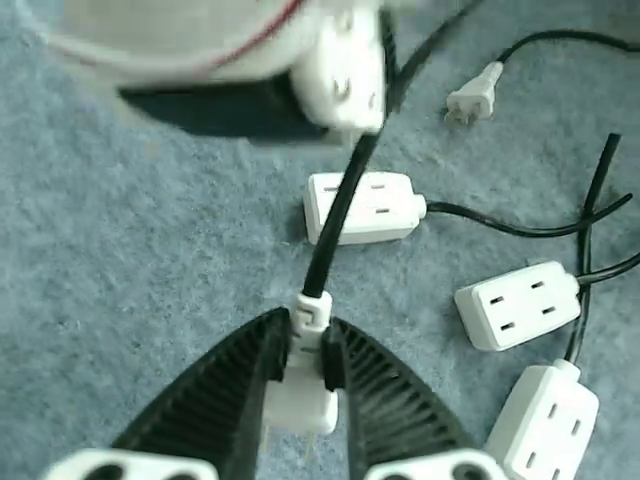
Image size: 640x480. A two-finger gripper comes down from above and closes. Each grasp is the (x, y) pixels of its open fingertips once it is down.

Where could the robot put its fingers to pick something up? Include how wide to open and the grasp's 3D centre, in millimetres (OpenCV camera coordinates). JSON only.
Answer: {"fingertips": [[433, 76], [503, 109]], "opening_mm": 43, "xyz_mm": [76, -82, 250]}

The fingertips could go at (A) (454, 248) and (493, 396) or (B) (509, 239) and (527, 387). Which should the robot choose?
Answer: A

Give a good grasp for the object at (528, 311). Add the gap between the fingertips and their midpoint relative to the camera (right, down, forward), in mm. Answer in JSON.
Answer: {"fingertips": [[451, 358], [563, 254]], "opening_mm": 83, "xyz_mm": [84, 29, 212]}

